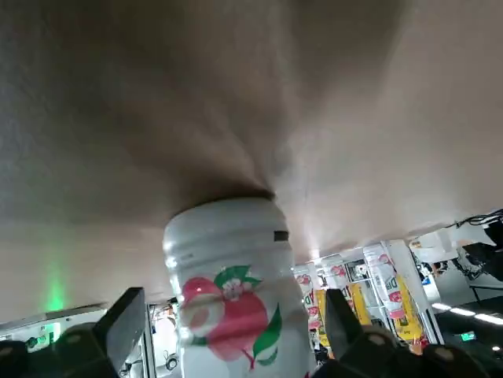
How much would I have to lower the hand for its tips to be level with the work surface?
About 4.1 cm.
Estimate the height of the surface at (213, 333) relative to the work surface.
About 5.5 cm.
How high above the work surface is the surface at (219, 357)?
About 6.4 cm.
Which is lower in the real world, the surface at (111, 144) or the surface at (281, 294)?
The surface at (111, 144).
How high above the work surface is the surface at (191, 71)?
About 0.0 cm.
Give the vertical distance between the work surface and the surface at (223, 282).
About 3.6 cm.
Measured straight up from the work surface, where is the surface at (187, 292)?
About 3.6 cm.
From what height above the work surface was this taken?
About 4.1 cm.
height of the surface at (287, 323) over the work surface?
About 5.8 cm.
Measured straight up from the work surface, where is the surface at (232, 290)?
About 4.0 cm.
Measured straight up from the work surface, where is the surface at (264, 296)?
About 4.5 cm.
